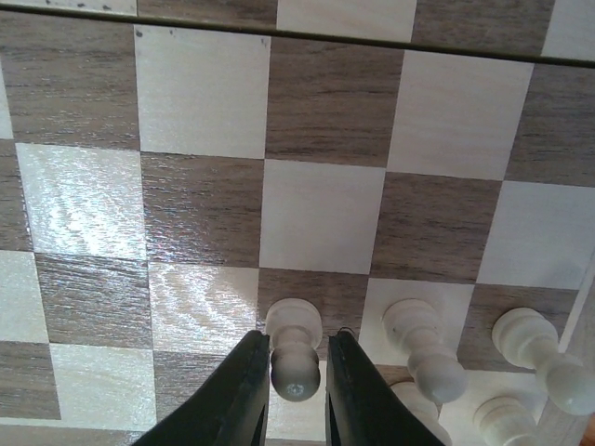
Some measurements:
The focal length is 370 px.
**Where along the depth axis is the surface at (198,194), counting from the camera?**
0.093m.

**Estimate the distance from the camera to the surface at (495,304).**
0.105m.

**distance camera the surface at (550,420)**
0.119m.

**please estimate depth for the surface at (133,270)**
0.100m.

**Using depth, how far is the surface at (397,273) from the surface at (495,304)?**
0.031m.

**how about the surface at (179,182), is it farther than 0.14m from the camera**
No.

**For the log: distance between the surface at (316,344) and the surface at (133,270)?**
0.054m.

